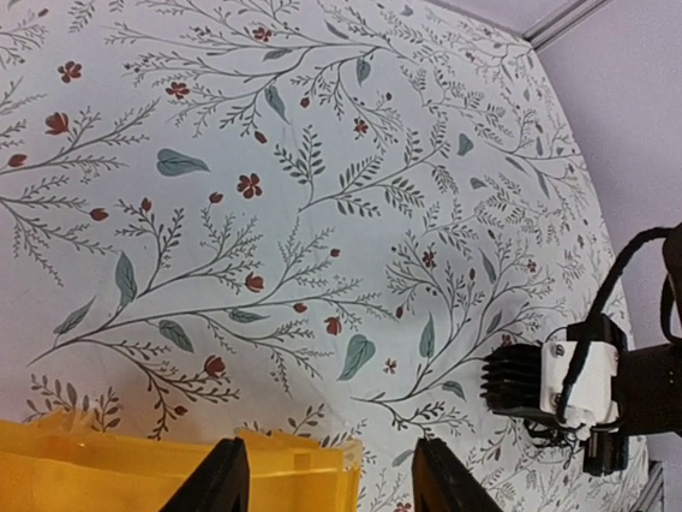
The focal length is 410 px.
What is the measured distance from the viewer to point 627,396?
0.653 feet

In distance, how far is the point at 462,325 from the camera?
12.00 inches

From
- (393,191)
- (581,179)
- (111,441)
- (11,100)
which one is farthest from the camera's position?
(581,179)

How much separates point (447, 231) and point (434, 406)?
0.449 ft

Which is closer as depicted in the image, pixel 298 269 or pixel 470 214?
pixel 298 269

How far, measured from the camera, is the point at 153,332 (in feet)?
0.646

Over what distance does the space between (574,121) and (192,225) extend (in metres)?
0.603

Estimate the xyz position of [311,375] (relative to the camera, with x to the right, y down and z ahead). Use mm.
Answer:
(-17, 71, 235)

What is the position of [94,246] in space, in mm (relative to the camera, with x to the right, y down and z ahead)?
(-131, -4, 191)

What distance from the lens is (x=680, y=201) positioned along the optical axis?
43.7cm

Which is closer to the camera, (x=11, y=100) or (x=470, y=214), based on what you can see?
(x=11, y=100)

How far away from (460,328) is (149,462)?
24.2 centimetres

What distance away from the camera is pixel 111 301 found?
0.189 m

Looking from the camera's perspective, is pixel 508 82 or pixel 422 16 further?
pixel 508 82

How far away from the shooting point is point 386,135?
0.315 m

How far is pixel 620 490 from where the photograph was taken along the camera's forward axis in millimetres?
387

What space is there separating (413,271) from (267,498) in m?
0.181

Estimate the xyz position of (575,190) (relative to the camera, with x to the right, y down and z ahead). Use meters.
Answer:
(0.304, -0.083, 0.467)

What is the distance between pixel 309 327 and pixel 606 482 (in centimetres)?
43.4

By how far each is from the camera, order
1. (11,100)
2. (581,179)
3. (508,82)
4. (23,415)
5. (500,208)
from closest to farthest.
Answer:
(23,415), (11,100), (500,208), (508,82), (581,179)

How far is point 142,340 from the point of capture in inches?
7.59

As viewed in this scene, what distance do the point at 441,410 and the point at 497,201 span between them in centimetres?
20.2

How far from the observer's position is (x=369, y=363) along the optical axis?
25.6cm
